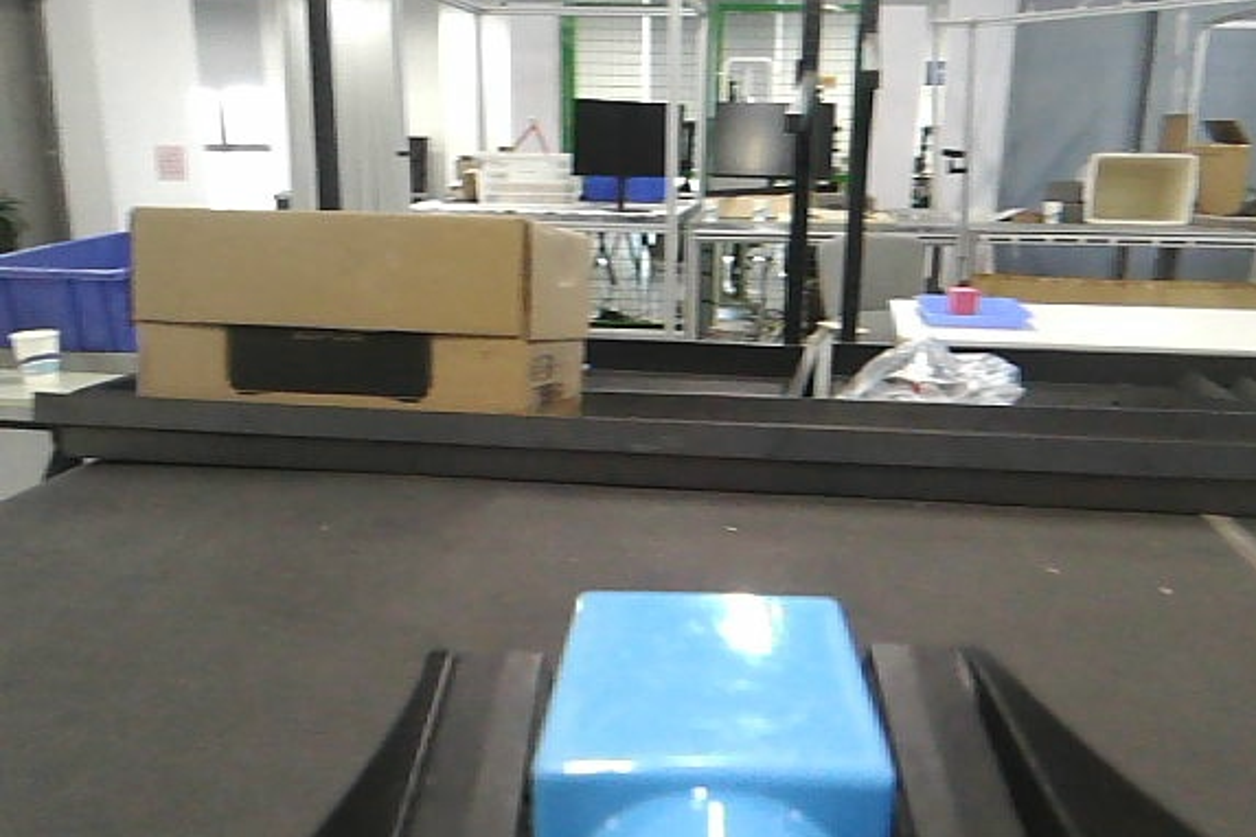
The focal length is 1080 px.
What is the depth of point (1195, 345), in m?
2.185
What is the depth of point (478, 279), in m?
1.172
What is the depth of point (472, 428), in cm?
118.3
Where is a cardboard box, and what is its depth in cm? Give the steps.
Position in the image: (347, 310)
Edges: (134, 302), (588, 317)
Span in pixels = √((588 - 134)² + (317 - 302)²) = 454 px
Real span ≈ 50.5 cm
Distance = focal length · real span / span in pixels = 1080 · 50.5 / 454 = 120.1 cm
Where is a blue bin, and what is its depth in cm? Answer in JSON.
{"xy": [71, 288], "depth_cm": 181.6}
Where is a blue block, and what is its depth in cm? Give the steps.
Position in the image: (713, 781)
Edges: (533, 794), (893, 794)
Span in pixels = 893 - 533 = 360 px
Real span ≈ 2.8 cm
Distance = focal length · real span / span in pixels = 1080 · 2.8 / 360 = 8.4 cm
